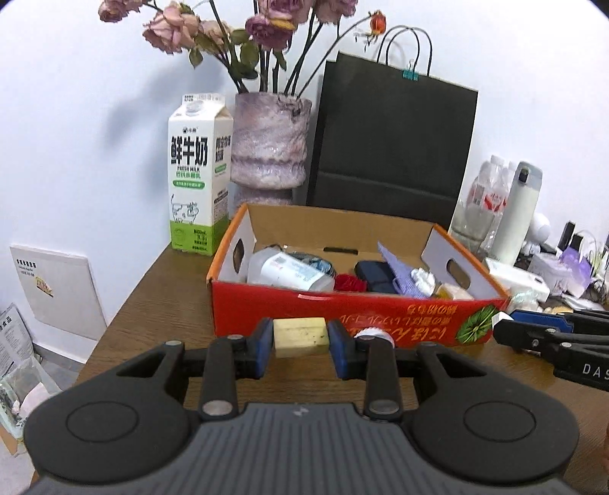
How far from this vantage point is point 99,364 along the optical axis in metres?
0.21

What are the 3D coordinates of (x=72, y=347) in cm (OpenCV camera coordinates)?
(-89.4, 35.9, 79.4)

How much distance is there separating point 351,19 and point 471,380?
1.917ft

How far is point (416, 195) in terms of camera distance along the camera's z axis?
447mm

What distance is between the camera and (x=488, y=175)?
51.1 centimetres

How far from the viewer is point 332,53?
0.43 meters

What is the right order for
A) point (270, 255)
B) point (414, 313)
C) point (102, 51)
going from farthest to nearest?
1. point (102, 51)
2. point (270, 255)
3. point (414, 313)

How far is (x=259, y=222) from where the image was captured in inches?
17.56

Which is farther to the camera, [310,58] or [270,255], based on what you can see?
[310,58]

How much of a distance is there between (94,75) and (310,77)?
486mm

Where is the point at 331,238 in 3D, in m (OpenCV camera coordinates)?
(0.048, -0.027, 0.464)

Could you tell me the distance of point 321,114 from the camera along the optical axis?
1.331ft

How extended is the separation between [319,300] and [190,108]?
0.963 feet

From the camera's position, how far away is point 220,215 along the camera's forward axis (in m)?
0.41

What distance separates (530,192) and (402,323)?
16.00 inches

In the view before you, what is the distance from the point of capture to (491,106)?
46.3 centimetres

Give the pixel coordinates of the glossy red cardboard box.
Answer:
(342, 312)

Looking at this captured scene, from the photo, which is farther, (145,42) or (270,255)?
(145,42)
